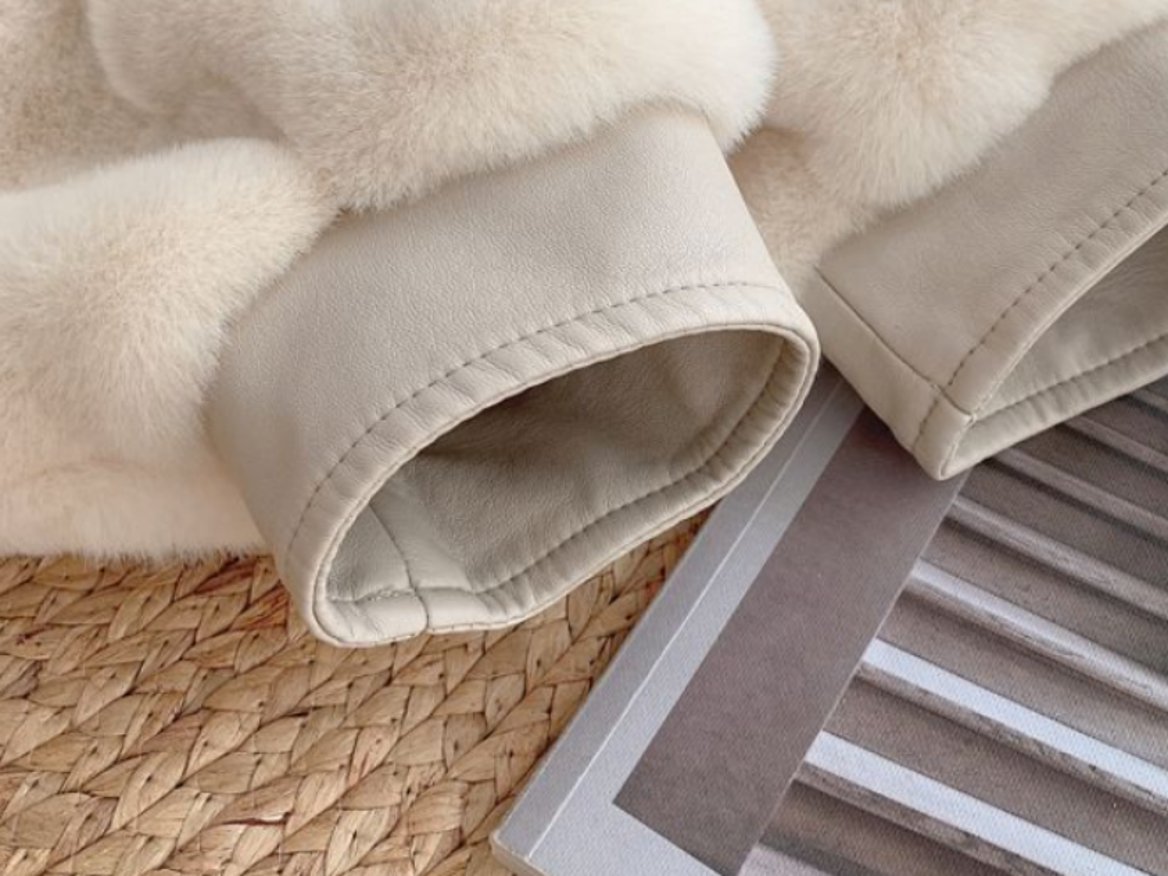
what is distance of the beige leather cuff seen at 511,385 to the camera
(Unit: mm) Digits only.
468

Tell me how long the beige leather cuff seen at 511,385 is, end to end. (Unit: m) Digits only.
0.120

